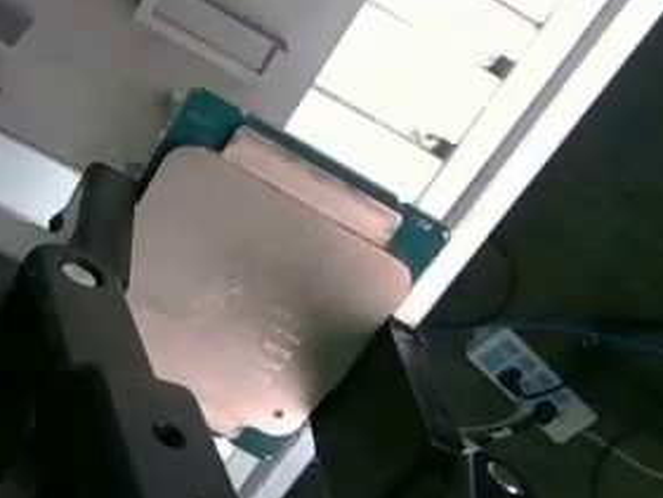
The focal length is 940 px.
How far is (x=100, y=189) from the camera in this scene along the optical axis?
132 millimetres

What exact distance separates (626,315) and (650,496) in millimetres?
392

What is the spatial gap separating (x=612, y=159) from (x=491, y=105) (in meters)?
0.95

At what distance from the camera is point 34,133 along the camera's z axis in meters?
0.38

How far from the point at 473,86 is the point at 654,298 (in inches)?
43.07

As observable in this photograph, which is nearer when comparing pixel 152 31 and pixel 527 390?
pixel 152 31

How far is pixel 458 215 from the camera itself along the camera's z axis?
42.4 centimetres

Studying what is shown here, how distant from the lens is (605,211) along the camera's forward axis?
52.75 inches

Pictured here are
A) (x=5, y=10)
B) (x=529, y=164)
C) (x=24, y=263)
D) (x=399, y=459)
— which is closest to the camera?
(x=24, y=263)

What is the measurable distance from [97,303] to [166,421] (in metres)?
0.02

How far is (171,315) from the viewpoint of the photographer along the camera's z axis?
0.14 metres

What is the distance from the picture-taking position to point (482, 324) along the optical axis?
1.40 meters

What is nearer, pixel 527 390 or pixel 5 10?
pixel 5 10

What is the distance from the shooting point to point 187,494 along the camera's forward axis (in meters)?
0.08

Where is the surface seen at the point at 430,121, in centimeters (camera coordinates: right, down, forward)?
(3.9, -5.2, 40.3)

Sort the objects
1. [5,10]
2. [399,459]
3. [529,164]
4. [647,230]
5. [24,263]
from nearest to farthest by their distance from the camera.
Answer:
[24,263] < [399,459] < [5,10] < [529,164] < [647,230]

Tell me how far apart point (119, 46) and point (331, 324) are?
0.834ft

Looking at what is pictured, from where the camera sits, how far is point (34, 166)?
0.39 meters

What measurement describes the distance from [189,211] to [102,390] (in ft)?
0.18

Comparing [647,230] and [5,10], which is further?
[647,230]

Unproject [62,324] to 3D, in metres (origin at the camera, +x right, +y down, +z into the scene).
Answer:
(-0.027, 0.008, 0.092)

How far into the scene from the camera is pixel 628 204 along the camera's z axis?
1.34 metres

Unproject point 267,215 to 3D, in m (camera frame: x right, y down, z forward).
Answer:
(-0.010, -0.005, 0.138)
